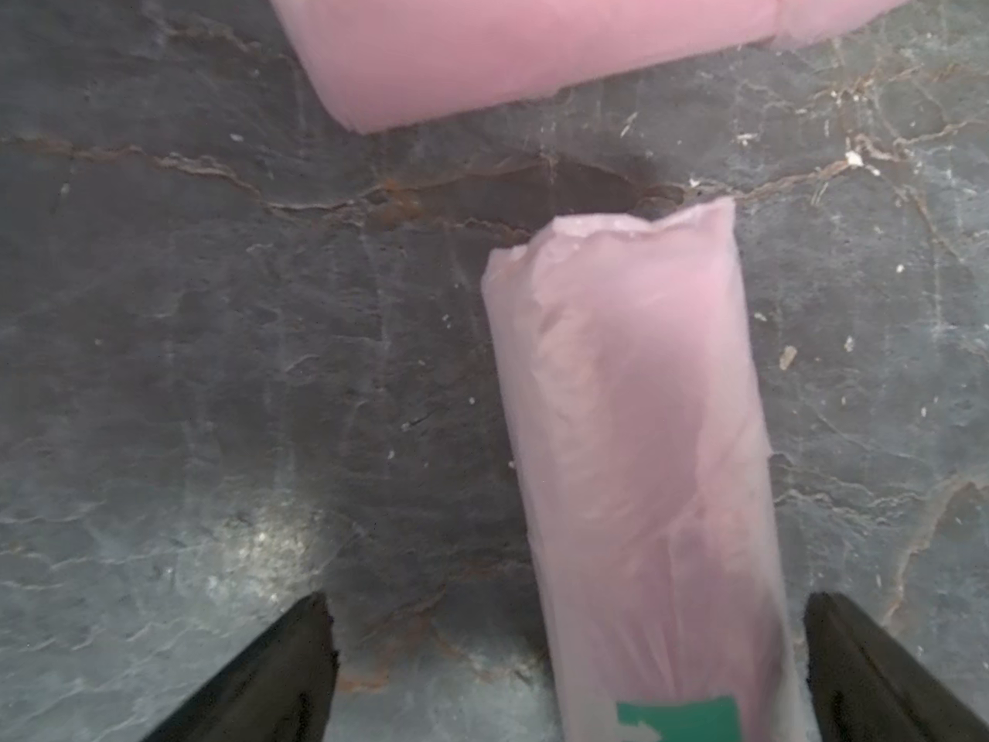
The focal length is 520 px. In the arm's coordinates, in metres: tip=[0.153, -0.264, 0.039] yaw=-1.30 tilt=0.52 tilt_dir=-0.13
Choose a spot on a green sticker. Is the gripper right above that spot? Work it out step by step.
Green sticker: pixel (676, 733)
Going straight down, the gripper lands at: (563, 629)
Offset right in the picture ~ 0.017 m
Offset up in the picture ~ -0.011 m
Picture right, in the arm's axes = (cos(yaw), sin(yaw)) = (cos(-1.30), sin(-1.30)) = (0.267, -0.964)
Picture up, in the arm's axes = (-sin(yaw), cos(yaw)) = (0.964, 0.267)
Move = offset right * picture right + offset up * picture up = 0.017 * (0.267, -0.964) + (-0.011) * (0.964, 0.267) = (-0.006, -0.019) m
New position = tip + move = (0.153, -0.264) + (-0.006, -0.019) = (0.147, -0.283) m
Length of the move = sqrt((-0.006)**2 + (-0.019)**2) = 0.01992 m
Lined up (within 0.02 m)? 0.01992 < 0.02, so yes
